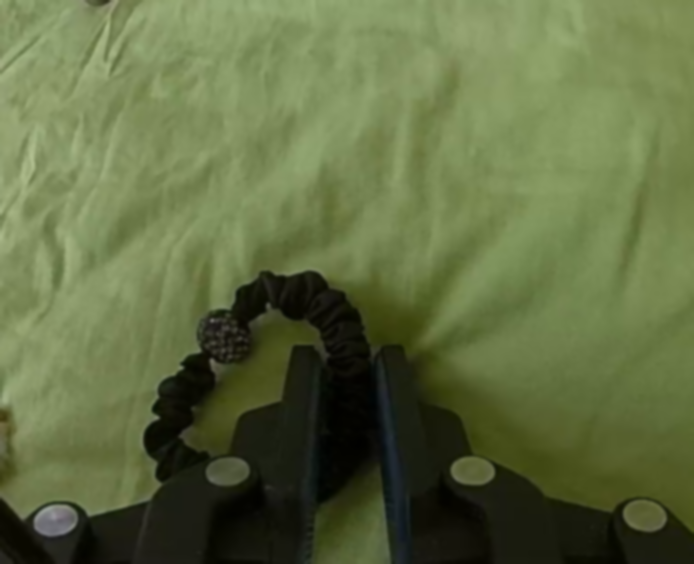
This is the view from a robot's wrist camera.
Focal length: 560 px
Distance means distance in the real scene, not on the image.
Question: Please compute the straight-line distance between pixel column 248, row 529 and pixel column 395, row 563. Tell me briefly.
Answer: It's about 0.022 m.

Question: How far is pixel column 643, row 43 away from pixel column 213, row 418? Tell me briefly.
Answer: Just about 0.145 m.

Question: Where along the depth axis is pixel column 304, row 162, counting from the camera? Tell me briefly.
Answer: Around 0.150 m.

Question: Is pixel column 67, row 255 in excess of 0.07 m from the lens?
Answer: Yes.

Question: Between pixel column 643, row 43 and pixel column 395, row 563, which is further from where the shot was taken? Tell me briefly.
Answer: Pixel column 643, row 43 is deeper.

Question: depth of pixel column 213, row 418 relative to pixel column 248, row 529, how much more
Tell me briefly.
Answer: Roughly 0.056 m farther from the camera.

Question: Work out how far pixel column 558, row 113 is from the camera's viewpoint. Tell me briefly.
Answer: It's roughly 0.123 m from the lens.

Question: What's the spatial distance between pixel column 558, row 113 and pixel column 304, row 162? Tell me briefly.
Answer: My estimate is 0.069 m.

